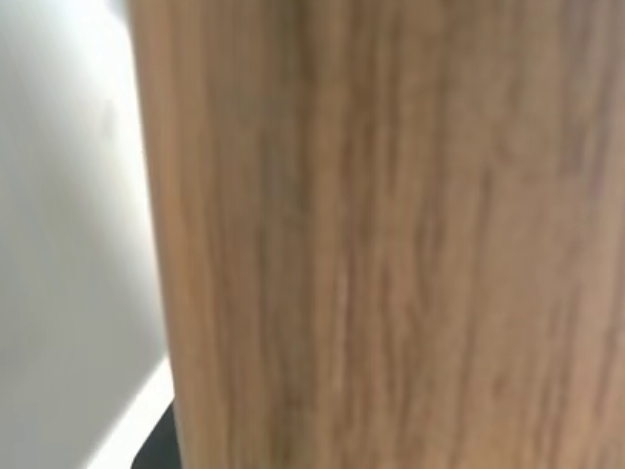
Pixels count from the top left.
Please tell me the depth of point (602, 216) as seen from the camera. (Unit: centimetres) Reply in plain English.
From the viewpoint of this photo, point (602, 216) is 4.7 centimetres away.

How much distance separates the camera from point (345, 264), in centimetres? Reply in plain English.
Point (345, 264) lies at roughly 4.8 centimetres from the camera.

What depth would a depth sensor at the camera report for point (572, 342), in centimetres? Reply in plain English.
The picture puts point (572, 342) at a depth of 4.9 centimetres.

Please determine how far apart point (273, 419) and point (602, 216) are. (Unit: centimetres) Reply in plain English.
Point (273, 419) and point (602, 216) sit about 3.1 centimetres from each other.

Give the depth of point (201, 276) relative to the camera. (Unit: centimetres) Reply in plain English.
Point (201, 276) is at a depth of 5.0 centimetres.

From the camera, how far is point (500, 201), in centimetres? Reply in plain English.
The z-distance from the camera to point (500, 201) is 4.7 centimetres.

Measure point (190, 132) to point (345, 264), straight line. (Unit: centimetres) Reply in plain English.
The 3D distance between point (190, 132) and point (345, 264) comes to 1.6 centimetres.

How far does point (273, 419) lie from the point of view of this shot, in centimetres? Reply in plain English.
The distance from the camera to point (273, 419) is 5.1 centimetres.

